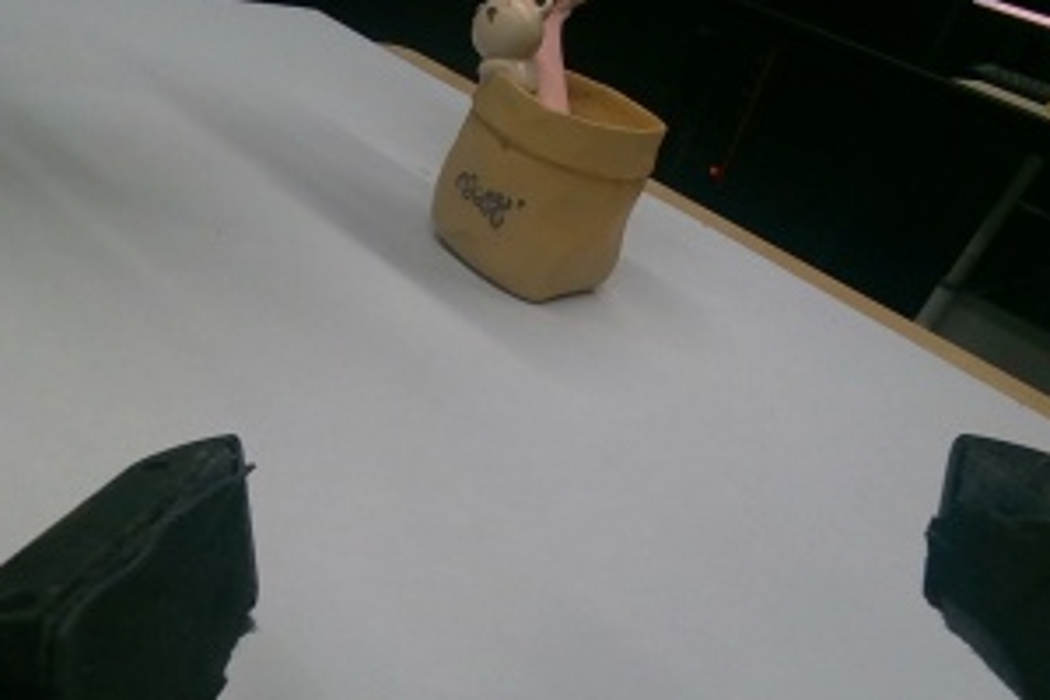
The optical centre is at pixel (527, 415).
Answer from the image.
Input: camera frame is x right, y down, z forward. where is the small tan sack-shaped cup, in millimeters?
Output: (5, -90, 289)
